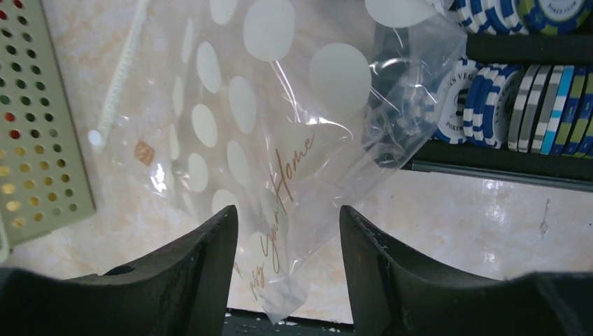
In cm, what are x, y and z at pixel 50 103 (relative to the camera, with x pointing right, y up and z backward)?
(-23.7, 6.4, -28.8)

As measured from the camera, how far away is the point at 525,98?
0.418ft

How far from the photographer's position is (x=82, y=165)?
0.313 metres

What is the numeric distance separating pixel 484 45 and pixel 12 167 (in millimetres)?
349

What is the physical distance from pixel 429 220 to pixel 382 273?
14.7cm

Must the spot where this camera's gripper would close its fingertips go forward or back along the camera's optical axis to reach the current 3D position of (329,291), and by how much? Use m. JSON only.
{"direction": "forward", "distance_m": 0.097}

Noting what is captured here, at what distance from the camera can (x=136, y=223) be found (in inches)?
12.00

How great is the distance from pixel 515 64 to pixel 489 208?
0.098 meters

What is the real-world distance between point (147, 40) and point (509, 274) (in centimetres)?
33.4

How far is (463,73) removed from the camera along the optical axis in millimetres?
141

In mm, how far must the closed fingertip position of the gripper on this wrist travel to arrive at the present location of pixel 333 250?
104

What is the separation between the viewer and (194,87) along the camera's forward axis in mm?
241

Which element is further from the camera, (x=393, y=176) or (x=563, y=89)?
(x=393, y=176)

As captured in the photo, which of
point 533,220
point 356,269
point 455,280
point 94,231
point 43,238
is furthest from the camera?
point 43,238

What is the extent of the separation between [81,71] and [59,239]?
0.200 m

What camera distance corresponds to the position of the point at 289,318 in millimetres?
265

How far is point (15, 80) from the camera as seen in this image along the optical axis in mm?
262

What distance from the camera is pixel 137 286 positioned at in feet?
0.176

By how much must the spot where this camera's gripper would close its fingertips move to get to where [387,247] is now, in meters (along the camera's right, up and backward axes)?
(0.032, -0.003, 0.056)

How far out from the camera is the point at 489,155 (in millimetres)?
147

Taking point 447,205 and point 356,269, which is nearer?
point 356,269

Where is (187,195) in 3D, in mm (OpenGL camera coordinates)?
(-98, -23, -271)

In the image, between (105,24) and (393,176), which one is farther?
(105,24)

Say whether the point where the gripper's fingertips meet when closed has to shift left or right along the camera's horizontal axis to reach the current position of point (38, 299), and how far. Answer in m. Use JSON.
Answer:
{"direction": "left", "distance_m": 0.028}

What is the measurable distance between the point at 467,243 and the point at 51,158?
362 mm

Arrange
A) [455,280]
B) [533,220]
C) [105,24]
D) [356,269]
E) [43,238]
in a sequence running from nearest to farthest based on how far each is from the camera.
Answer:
[455,280] < [356,269] < [533,220] < [105,24] < [43,238]

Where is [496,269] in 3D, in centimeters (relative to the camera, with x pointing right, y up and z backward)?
(13.4, -6.7, -20.1)
